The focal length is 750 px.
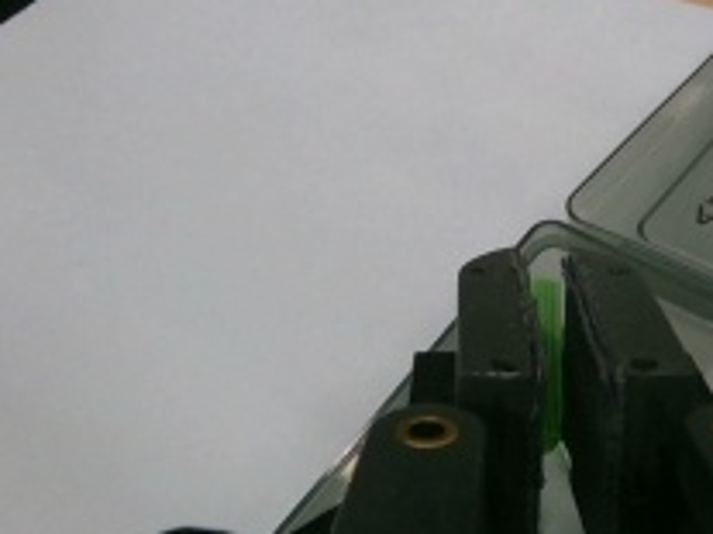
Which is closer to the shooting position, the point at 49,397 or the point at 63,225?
the point at 49,397

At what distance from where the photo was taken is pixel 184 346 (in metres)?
0.23

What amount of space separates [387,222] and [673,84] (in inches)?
4.06

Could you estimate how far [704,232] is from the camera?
6.81 inches

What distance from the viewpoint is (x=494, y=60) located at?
0.26m

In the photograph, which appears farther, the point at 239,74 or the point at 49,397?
the point at 239,74

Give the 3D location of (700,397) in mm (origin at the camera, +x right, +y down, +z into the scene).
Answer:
(34, 13, 70)

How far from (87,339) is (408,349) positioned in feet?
0.33

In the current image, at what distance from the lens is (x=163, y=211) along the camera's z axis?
263 millimetres

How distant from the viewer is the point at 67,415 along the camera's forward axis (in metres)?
0.22

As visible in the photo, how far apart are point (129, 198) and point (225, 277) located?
2.26 inches

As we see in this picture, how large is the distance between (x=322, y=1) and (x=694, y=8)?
5.80 inches

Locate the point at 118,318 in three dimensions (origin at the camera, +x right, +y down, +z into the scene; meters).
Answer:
(-0.070, 0.016, 0.239)

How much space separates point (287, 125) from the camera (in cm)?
27.2

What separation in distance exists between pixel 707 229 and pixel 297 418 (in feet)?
0.38

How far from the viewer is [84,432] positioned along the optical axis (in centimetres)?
21.7

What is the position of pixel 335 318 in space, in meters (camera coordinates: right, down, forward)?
(-0.005, 0.015, 0.215)

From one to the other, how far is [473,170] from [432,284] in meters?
0.04

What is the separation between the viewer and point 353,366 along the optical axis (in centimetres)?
20.4

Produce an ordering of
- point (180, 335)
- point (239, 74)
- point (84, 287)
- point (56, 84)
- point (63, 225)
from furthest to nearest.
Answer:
point (56, 84), point (239, 74), point (63, 225), point (84, 287), point (180, 335)

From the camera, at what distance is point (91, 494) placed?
0.672ft

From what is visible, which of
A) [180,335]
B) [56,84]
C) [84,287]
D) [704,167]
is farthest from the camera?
[56,84]

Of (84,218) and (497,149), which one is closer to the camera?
(497,149)
